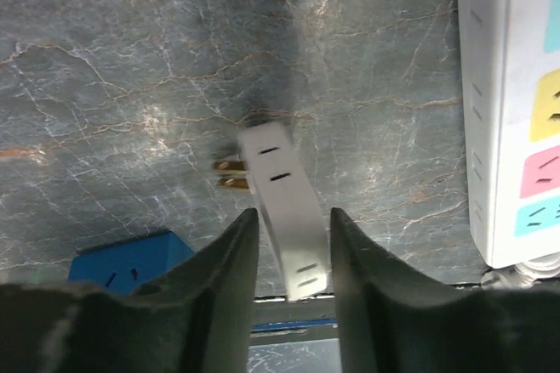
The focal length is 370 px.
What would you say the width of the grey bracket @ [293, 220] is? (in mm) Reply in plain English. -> Width-wise, the grey bracket @ [293, 220] comes in at 20 mm.
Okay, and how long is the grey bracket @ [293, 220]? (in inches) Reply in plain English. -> The maximum extent of the grey bracket @ [293, 220] is roughly 2.7 in.
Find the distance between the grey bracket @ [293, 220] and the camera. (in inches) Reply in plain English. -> The grey bracket @ [293, 220] has a depth from the camera of 5.1 in.
